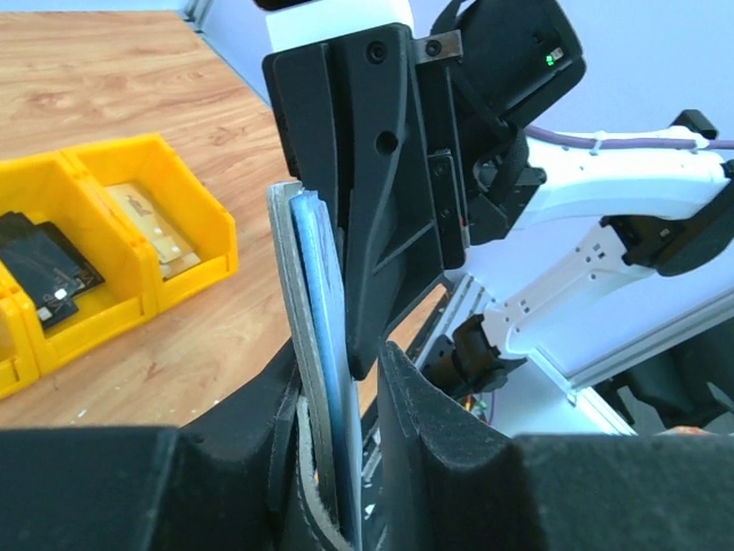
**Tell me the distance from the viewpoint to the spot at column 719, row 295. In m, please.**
0.802 meters.

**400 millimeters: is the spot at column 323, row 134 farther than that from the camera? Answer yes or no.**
No.

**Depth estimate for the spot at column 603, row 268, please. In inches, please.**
20.0 inches.

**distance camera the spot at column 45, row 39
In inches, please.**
25.6 inches.

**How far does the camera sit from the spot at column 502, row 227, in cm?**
33.0 centimeters.

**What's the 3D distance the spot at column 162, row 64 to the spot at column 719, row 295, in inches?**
37.9 inches.

